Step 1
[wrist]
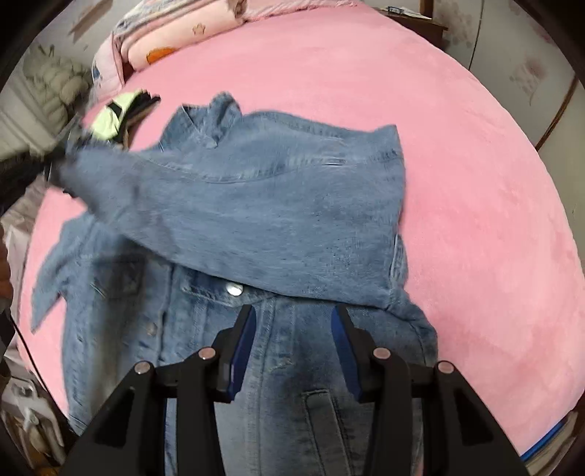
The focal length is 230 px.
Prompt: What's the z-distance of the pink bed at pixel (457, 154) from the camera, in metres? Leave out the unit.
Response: 0.207

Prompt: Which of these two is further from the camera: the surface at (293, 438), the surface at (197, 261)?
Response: surface at (197, 261)

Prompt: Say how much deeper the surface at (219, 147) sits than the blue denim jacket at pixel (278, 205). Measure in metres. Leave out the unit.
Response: 0.063

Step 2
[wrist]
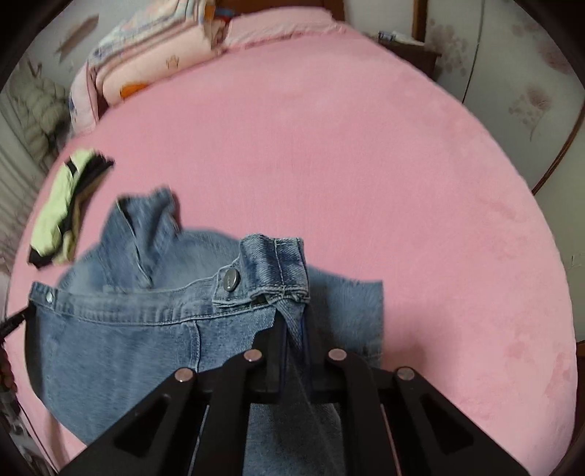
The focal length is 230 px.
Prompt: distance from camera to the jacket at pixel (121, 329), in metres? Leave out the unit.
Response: 0.173

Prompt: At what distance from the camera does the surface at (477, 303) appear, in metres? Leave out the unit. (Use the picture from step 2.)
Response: 0.158

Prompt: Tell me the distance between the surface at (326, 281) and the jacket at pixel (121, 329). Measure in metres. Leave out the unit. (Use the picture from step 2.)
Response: 0.216

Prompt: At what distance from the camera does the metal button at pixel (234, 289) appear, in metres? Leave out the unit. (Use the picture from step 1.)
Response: 0.191

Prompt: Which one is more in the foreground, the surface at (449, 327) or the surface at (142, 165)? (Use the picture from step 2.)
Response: surface at (449, 327)

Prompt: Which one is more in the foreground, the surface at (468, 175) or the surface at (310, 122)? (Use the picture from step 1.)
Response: surface at (468, 175)

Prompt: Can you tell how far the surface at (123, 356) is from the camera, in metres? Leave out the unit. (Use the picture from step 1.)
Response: 0.188

